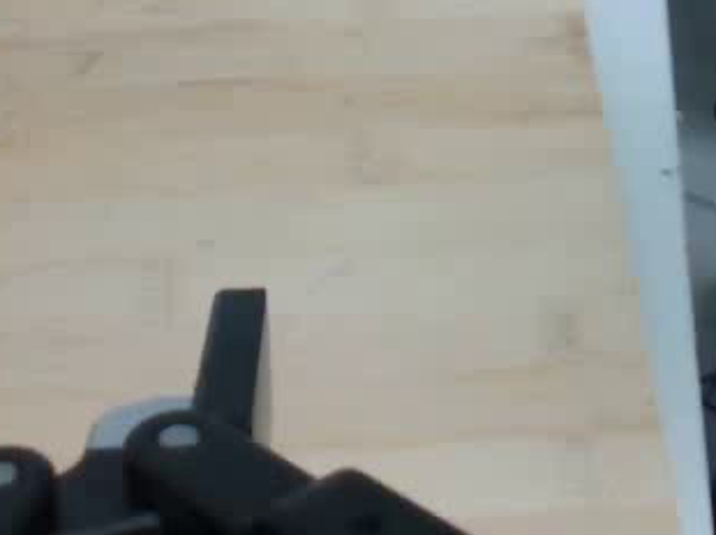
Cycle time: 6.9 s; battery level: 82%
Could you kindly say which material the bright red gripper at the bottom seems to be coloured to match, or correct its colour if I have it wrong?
Black

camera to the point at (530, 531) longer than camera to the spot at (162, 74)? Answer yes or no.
no

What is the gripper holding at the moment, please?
Nothing

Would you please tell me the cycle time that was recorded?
The cycle time was 6.9 s.

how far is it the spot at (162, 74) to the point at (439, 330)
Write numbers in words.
fourteen centimetres

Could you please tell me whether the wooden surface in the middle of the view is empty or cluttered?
Empty

